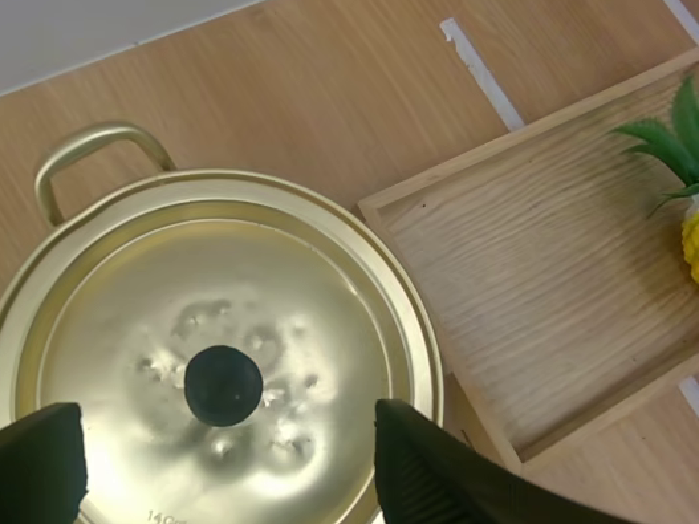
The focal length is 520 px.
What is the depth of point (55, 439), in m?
0.105
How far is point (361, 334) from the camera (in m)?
0.205
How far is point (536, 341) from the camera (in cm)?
27.9
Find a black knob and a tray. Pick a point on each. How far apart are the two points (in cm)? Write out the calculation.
Black knob: pixel (223, 384), depth ≈ 16.7 cm
Tray: pixel (540, 268), depth ≈ 28.9 cm
Offset in the image plane ≈ 17.0 cm
Depth offset = 28.9 - 16.7 = 12.2 cm
Distance = √(offset in the image plane² + depth offset²) = √(17.0² + 12.2²) = 20.9 cm
